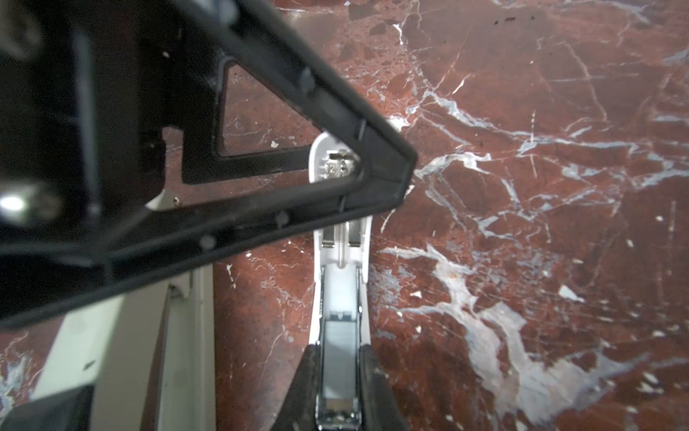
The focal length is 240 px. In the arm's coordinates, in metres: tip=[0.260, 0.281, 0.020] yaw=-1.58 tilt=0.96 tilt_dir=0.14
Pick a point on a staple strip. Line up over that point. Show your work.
Staple strip: at (340, 369)
Spot straight below the gripper: (332, 356)
Error right in the image ≈ 0.004 m
Error up in the image ≈ -0.004 m
Image right, in the arm's axes = (cos(yaw), sin(yaw)) = (cos(-1.58), sin(-1.58)) = (-0.009, -1.000)
Image up, in the arm's axes = (-sin(yaw), cos(yaw)) = (1.000, -0.009)
Move = error right × image right + error up × image up = 0.004 × (-0.009, -1.000) + (-0.004) × (1.000, -0.009) = (-0.004, -0.004) m
Target = tip + move = (0.260, 0.281) + (-0.004, -0.004) = (0.256, 0.277) m
Distance to move = √((-0.004)² + (-0.004)²) = 0.006 m
Already lined up (within 0.02 m)? 0.006 < 0.02, so yes
